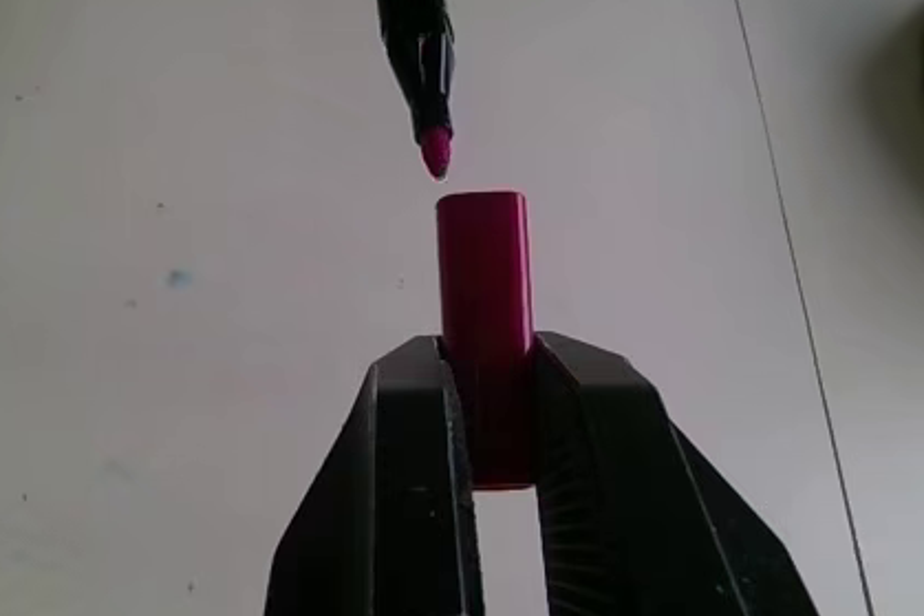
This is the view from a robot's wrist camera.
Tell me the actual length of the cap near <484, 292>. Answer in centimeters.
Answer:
3.4
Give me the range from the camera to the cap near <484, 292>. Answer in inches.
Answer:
3.9
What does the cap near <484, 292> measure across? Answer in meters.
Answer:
0.010
